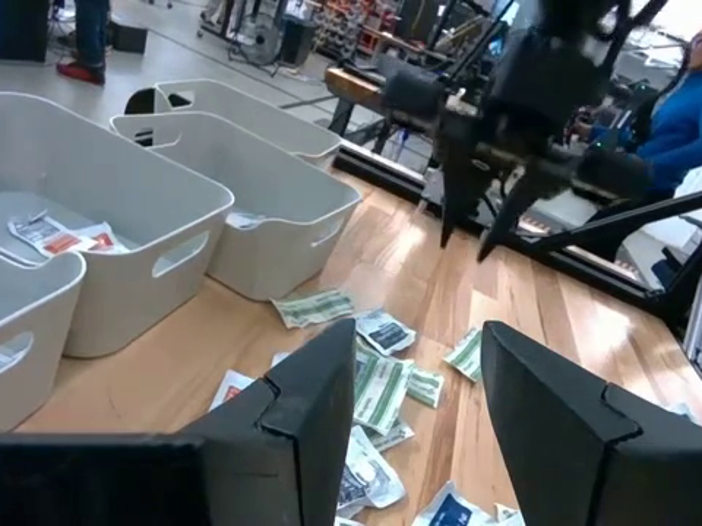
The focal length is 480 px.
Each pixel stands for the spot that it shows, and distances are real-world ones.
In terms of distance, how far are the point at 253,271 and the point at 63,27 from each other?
386.8 cm

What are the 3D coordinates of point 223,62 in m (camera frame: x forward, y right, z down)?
(3.888, -1.026, -1.624)

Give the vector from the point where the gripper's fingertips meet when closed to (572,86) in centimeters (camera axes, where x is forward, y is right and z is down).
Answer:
(15.4, 11.0, -12.1)

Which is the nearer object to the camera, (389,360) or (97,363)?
(97,363)

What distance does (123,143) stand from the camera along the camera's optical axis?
0.368 m

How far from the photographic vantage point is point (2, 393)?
20.9 centimetres

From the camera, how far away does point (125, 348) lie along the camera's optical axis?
0.977 feet

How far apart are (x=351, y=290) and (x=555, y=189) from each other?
21.4cm

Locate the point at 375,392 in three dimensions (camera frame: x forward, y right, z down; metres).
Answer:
(0.337, 0.018, 0.092)

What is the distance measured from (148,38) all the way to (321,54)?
5.124ft

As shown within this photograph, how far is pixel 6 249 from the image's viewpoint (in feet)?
1.102

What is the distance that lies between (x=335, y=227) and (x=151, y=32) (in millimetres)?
4734

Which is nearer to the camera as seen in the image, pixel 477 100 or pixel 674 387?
pixel 477 100

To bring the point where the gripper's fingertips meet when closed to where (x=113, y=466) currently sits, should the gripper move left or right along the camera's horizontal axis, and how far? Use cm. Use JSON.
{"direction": "left", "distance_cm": 3.4}

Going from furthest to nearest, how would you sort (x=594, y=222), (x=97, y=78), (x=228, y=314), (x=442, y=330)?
(x=97, y=78), (x=594, y=222), (x=442, y=330), (x=228, y=314)

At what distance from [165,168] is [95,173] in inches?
2.51

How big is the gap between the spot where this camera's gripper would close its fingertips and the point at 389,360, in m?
0.274

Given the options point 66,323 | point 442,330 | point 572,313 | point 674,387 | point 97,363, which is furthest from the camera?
point 572,313

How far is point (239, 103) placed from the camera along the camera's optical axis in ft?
2.008

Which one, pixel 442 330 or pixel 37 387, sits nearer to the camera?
pixel 37 387

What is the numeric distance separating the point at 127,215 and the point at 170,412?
186mm

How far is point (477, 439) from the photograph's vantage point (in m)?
0.339

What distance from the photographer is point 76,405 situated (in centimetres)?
25.4

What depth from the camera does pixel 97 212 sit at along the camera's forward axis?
0.394 metres

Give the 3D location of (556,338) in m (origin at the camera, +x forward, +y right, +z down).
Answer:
(0.528, 0.236, 0.086)

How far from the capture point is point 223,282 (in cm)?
39.4

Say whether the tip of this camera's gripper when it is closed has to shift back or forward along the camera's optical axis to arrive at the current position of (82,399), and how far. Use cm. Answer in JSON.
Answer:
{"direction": "forward", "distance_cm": 15.0}
